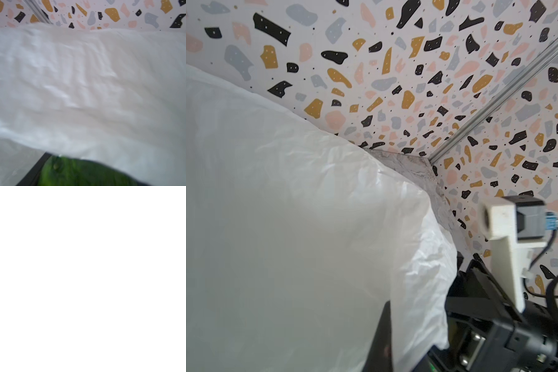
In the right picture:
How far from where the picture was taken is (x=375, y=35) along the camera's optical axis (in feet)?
1.392

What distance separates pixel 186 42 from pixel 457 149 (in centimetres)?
79.4

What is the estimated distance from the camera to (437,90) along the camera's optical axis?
0.594 metres

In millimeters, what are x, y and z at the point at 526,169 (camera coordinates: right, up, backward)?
(533, 52, -651)

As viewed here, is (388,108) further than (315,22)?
Yes

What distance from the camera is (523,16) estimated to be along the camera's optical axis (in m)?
0.474

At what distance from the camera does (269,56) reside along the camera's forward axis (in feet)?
1.334

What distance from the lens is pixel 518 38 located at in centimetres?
52.4

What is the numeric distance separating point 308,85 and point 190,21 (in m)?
0.180

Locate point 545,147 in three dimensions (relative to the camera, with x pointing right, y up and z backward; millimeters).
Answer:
(568, 118, -611)

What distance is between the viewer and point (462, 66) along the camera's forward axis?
549 mm

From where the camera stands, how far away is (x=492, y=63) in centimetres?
57.0

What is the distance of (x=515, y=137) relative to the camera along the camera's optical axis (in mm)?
676

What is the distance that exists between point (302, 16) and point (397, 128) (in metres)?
0.381

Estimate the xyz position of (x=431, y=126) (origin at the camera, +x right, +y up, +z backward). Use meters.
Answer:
(0.216, 0.197, -0.733)

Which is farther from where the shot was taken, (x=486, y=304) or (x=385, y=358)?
(x=486, y=304)

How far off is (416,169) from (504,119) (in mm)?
358

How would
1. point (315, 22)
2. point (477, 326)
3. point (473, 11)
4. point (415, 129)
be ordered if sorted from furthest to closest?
point (415, 129)
point (473, 11)
point (315, 22)
point (477, 326)

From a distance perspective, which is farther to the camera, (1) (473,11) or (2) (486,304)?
(1) (473,11)

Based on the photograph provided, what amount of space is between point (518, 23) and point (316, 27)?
18.96 inches

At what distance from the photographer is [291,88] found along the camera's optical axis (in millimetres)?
468

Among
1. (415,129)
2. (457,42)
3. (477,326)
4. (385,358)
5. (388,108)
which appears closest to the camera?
(385,358)

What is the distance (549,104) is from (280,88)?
2.497ft
